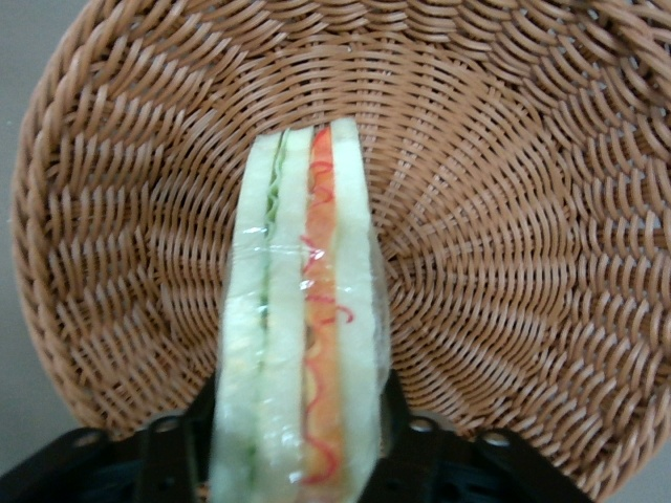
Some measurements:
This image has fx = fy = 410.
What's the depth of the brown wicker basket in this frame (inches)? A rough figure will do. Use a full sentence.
From the lens, the brown wicker basket is about 7 inches away.
